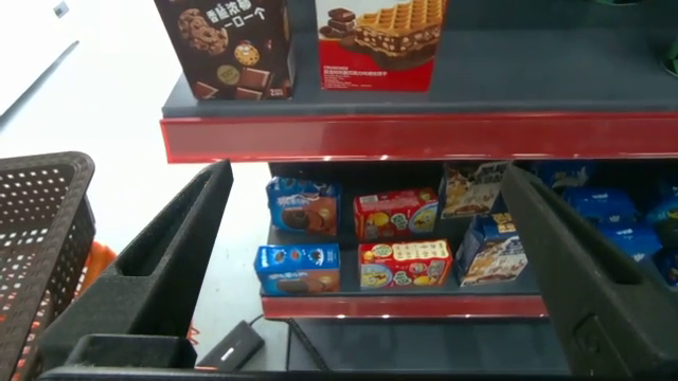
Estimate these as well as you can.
> please estimate depth for the surface at column 369, row 314
Reply in plain English.
Roughly 23.6 inches from the viewpoint.
> Tell me which of the surface at column 219, row 46 and the surface at column 51, row 121 sits nearer to the lens. Reply in plain English.
That's the surface at column 219, row 46.
> distance from the surface at column 360, row 193 to the surface at column 51, row 121? Reply in plain English.
That's roughly 62.4 inches.
> Is the surface at column 250, row 236 located more distant from the camera compared to the surface at column 321, row 268? (yes/no)
Yes.
> Let me check the distance from the surface at column 219, row 46 to the surface at column 250, row 236. Reply in plain English.
The distance is about 38.9 inches.
